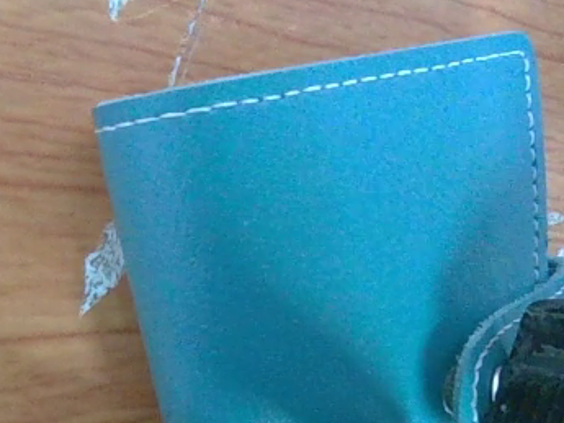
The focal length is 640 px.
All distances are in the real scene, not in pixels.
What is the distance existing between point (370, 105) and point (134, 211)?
1.35 inches

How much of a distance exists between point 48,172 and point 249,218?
2.9 centimetres

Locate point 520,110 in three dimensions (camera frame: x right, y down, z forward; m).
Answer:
(0.038, -0.016, 0.103)

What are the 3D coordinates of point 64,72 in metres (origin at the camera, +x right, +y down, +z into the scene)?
(-0.029, -0.019, 0.087)

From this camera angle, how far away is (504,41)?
10.0 cm

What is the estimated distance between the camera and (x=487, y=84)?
0.098m

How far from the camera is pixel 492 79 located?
0.324ft

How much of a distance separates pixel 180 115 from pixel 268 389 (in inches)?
1.42

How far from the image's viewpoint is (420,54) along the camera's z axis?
3.61 inches

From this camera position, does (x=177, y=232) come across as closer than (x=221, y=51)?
Yes

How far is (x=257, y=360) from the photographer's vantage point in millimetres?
81

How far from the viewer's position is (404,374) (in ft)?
0.299

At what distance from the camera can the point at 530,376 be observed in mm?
82

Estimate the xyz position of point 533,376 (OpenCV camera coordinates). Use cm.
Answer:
(3.2, 2.1, 8.1)

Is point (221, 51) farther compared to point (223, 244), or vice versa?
point (221, 51)

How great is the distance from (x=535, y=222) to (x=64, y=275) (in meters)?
0.075

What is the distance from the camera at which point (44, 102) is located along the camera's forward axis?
8.6 centimetres

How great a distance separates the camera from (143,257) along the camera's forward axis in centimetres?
7.9

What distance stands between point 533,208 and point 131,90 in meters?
0.067

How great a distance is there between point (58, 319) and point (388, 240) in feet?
0.154
